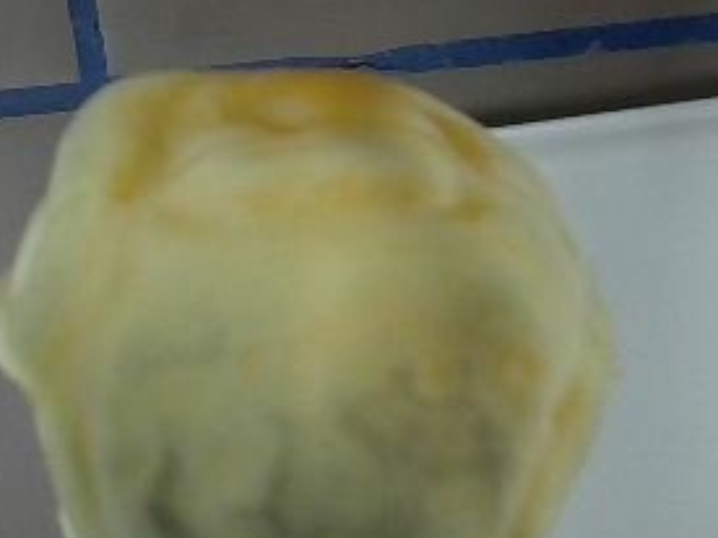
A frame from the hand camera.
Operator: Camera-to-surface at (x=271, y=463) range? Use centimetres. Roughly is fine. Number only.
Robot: 14
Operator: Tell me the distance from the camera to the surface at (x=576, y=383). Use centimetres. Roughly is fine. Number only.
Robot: 17
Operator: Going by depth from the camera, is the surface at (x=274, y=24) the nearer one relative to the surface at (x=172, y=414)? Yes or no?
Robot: No
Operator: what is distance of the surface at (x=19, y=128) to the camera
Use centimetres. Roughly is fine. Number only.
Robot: 42
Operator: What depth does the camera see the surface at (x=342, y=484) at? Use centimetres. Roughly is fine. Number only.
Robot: 14
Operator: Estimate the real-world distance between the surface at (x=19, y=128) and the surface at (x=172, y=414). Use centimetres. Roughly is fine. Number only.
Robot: 30
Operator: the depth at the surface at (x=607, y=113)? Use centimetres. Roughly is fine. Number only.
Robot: 44
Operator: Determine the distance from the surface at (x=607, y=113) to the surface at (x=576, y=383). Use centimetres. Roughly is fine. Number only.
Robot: 29
